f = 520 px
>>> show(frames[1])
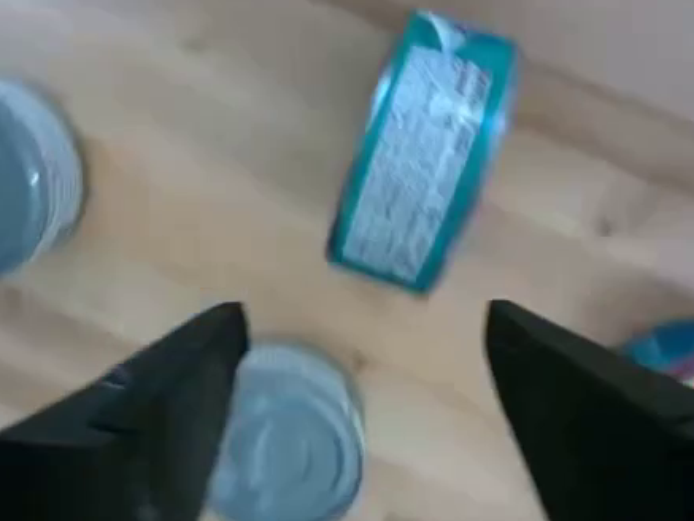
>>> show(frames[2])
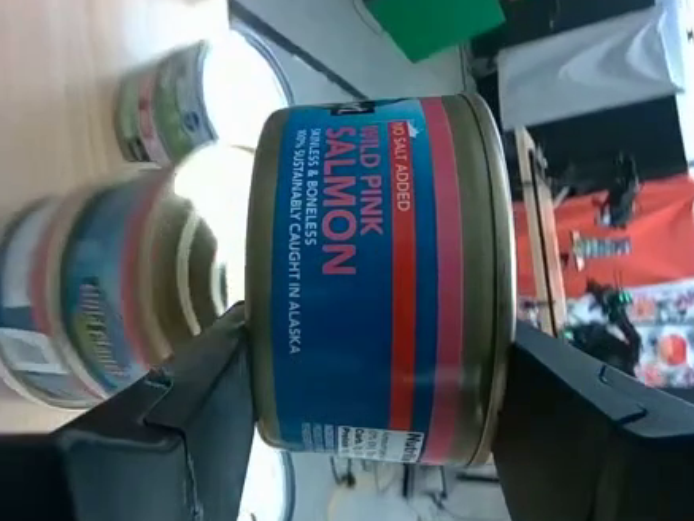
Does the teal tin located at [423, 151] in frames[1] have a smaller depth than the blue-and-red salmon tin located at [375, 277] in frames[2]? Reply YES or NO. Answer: NO
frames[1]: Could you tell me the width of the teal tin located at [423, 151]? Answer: 1.2 in
